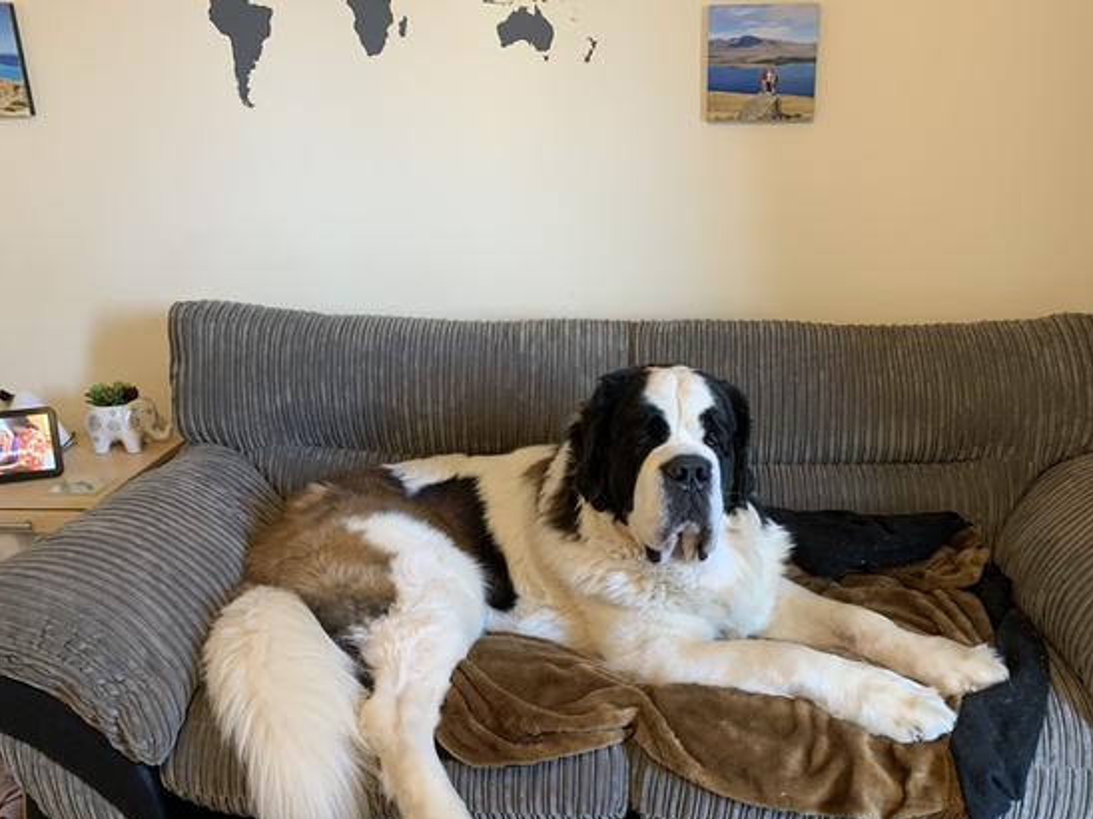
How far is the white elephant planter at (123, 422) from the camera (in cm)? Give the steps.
Opposite edges: (85, 427), (170, 427)
Physical span ≈ 21.4 cm
Span in pixels = 170 - 85 = 85 px
Focal length ≈ 1070 px
Distance = focal length · physical span / span in pixels = 1070 · 21.4 / 85 = 269.4 cm
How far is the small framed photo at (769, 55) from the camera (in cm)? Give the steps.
Opposite edges: (761, 3), (761, 123)
Physical span ≈ 28.1 cm
Span in pixels = 123 - 3 = 120 px
Distance = focal length · physical span / span in pixels = 1070 · 28.1 / 120 = 250.6 cm
